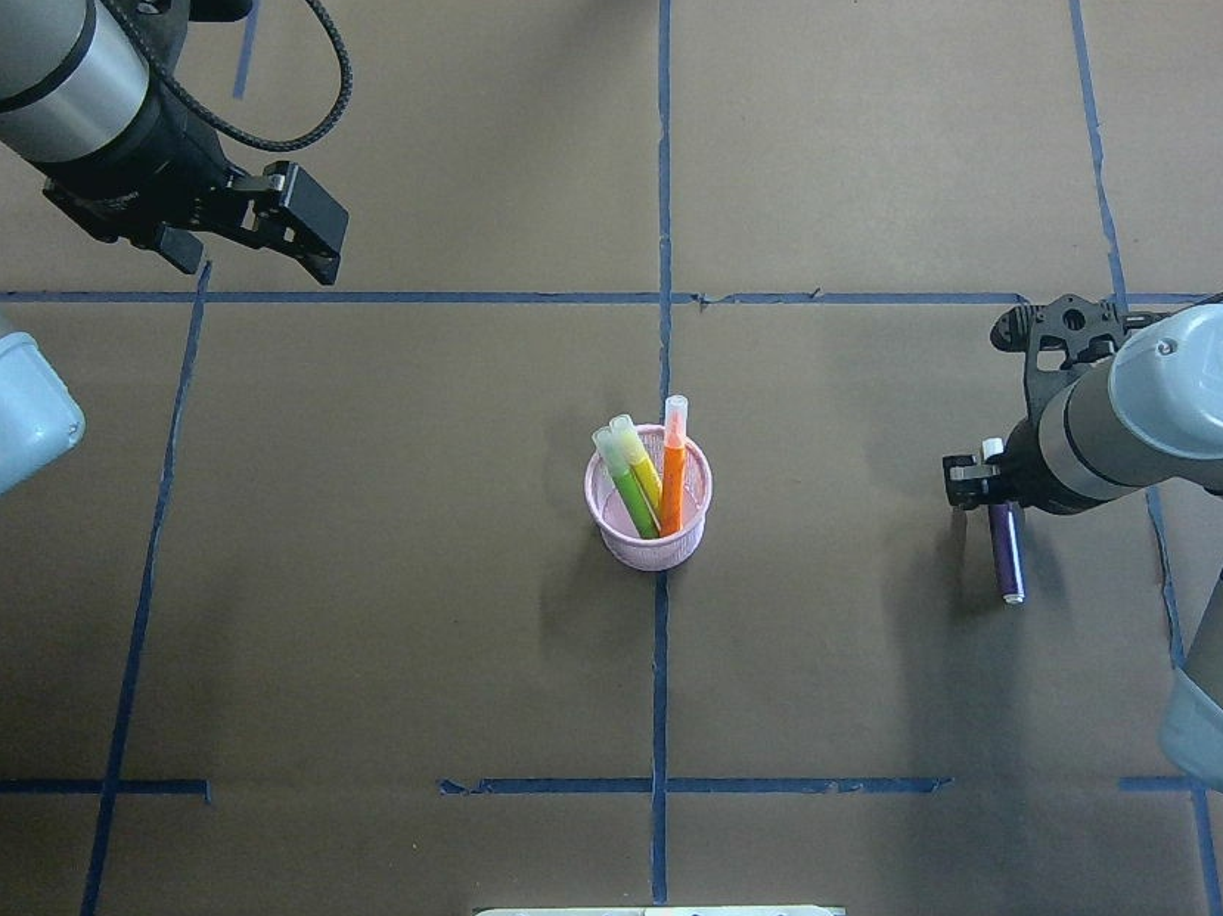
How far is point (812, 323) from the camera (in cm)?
89.2
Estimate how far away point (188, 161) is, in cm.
50.1
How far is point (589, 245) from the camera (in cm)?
91.6
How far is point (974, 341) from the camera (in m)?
0.89
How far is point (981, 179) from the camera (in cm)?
94.2
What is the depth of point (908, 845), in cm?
74.2
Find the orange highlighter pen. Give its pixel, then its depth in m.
(673, 438), 0.740 m
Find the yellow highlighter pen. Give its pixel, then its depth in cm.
(635, 447), 75.0 cm
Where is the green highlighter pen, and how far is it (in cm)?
(611, 452), 74.2 cm
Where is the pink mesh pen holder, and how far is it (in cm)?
(680, 552), 80.4 cm
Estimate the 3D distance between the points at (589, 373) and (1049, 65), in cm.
53.7
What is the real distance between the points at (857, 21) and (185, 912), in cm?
94.5
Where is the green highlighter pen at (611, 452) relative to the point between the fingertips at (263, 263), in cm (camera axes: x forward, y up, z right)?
10.4, -12.0, 20.8
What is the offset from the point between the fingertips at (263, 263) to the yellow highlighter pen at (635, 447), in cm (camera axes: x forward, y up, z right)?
11.1, -11.7, 22.4
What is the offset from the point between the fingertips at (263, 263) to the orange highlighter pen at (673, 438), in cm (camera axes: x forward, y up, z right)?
10.1, -11.0, 25.3
